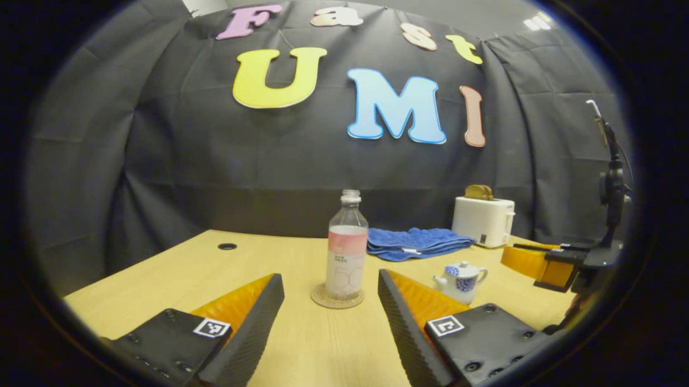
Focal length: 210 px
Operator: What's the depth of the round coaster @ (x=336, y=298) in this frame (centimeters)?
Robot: 30.8
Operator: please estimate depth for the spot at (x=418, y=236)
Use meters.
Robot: 0.626
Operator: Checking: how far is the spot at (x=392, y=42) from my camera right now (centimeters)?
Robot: 68.1
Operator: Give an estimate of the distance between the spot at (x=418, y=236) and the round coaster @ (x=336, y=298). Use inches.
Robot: 16.1
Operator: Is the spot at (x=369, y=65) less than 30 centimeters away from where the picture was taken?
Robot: no
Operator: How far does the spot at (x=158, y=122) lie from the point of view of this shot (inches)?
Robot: 20.9
